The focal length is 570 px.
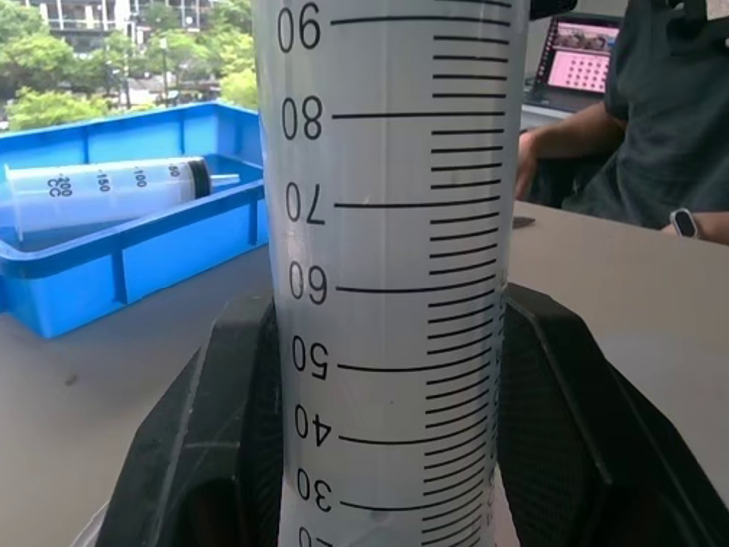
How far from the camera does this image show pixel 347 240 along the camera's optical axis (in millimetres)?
69

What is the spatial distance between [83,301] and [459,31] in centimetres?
29.1

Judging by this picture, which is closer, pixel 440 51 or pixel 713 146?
pixel 440 51

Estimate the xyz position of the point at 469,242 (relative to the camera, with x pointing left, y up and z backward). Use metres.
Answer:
(-0.013, 0.004, -0.071)

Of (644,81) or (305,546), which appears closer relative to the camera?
(305,546)

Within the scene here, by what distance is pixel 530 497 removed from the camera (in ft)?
0.249

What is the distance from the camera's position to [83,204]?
375 millimetres

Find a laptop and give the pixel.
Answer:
[582, 55]

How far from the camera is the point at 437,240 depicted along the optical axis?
6.9 centimetres

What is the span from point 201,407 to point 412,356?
2.6 centimetres

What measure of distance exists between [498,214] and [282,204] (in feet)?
0.089

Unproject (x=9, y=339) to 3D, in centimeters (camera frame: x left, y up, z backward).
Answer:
(18.6, -3.5, -28.8)

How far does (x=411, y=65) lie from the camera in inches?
2.50

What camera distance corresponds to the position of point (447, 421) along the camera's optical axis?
77 millimetres

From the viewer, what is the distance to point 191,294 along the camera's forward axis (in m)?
0.346

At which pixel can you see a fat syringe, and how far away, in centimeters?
(103, 193), 38.2 centimeters

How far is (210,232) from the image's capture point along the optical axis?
14.11 inches

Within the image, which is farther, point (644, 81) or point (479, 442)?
point (644, 81)

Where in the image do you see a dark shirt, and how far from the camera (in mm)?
(674, 136), 879 mm
